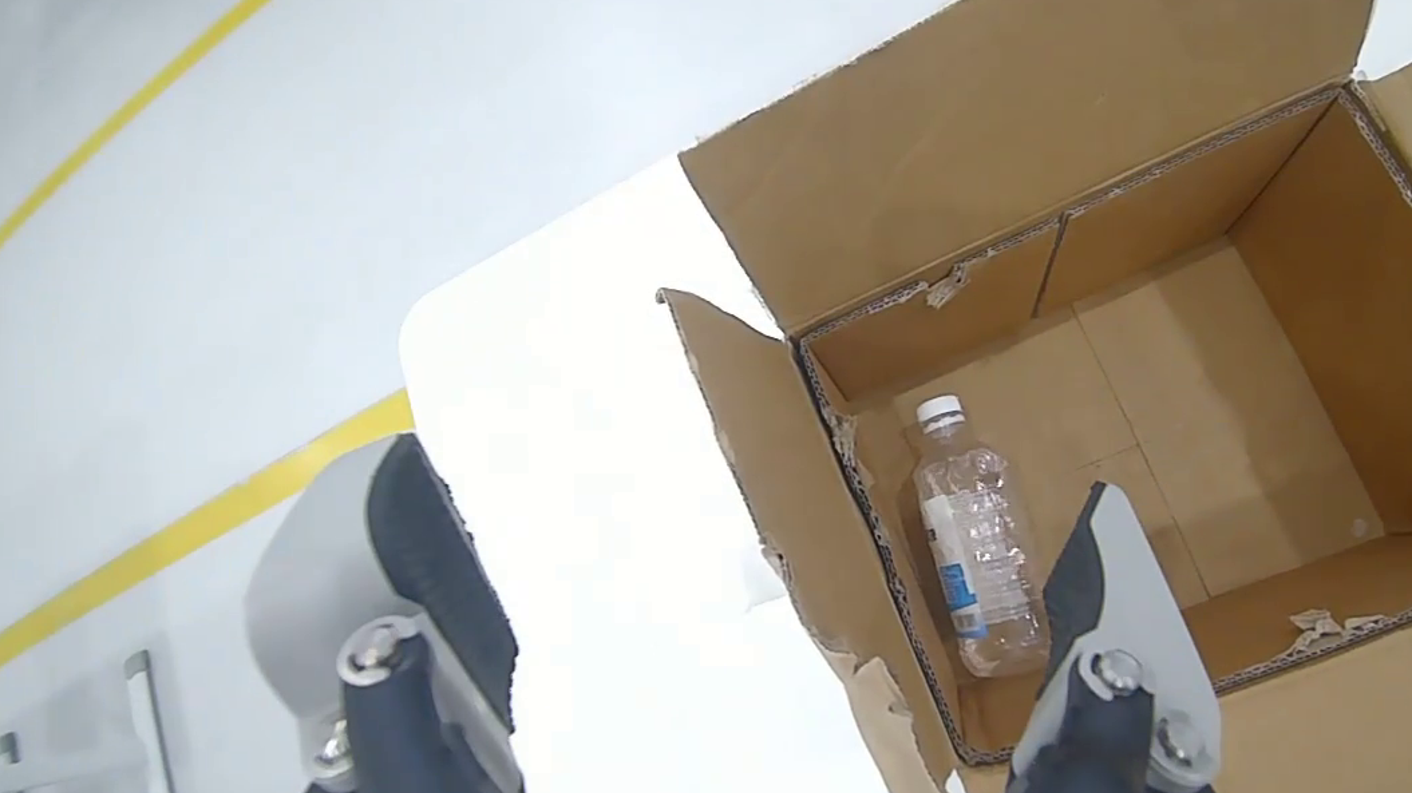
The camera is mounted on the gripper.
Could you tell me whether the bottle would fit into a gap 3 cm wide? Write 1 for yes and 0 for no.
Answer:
0
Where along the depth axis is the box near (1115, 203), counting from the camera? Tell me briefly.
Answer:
About 34.1 cm.
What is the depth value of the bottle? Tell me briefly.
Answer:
I'd estimate 41.3 cm.
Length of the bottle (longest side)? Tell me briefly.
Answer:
It comes to about 18.3 cm.
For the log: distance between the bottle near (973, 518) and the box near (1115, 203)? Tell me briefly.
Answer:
Roughly 19.9 cm in a straight line.
